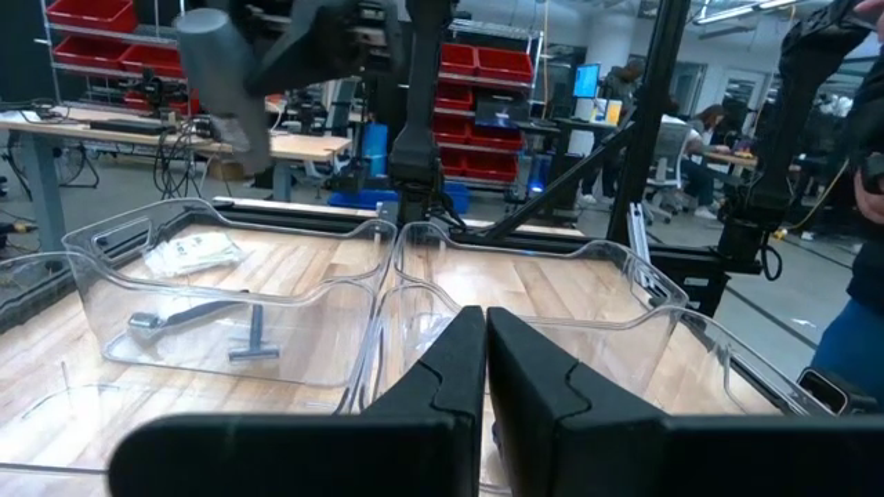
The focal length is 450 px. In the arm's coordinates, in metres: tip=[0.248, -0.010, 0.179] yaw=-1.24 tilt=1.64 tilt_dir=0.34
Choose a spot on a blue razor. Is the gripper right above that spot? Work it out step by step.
Blue razor: pixel (188, 314)
Where the gripper would land: below the picture
Error right in the picture ≈ -0.218 m
Error up in the picture ≈ 0.257 m
Picture right, in the arm's axes = (cos(yaw), sin(yaw)) = (cos(-1.24), sin(-1.24)) = (0.325, -0.946)
Picture up, in the arm's axes = (-sin(yaw), cos(yaw)) = (0.946, 0.325)
Move = error right × picture right + error up × picture up = -0.218 × (0.325, -0.946) + 0.257 × (0.946, 0.325) = (0.172, 0.290) m
Target = tip + move = (0.248, -0.010) + (0.172, 0.290) = (0.420, 0.280) m
Distance to move = √(0.172² + 0.290²) = 0.337 m
Lined up (within 0.02 m)? 0.337 ≥ 0.02, so no
